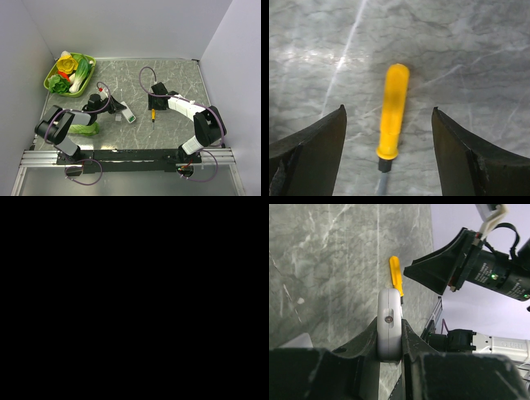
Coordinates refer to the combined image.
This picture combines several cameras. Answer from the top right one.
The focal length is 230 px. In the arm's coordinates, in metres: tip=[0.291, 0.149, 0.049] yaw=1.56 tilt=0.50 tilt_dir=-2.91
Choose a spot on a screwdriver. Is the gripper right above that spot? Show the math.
Screwdriver: at (392, 113)
Where the gripper would land: (392, 99)
Gap right in the image ~ 0.000 m
Gap up in the image ~ -0.011 m
Image right, in the arm's axes = (cos(yaw), sin(yaw)) = (cos(1.56), sin(1.56)) = (0.011, 1.000)
Image up, in the arm's axes = (-sin(yaw), cos(yaw)) = (-1.000, 0.011)
Move = gap right * image right + gap up * image up = 0.000 * (0.011, 1.000) + (-0.011) * (-1.000, 0.011) = (0.011, 0.000) m
Goal = tip + move = (0.291, 0.149) + (0.011, 0.000) = (0.302, 0.149) m
Length of the move = sqrt(0.011**2 + 0.000**2) = 0.011 m
Lined up (within 0.02 m)? 0.011 < 0.02, so yes
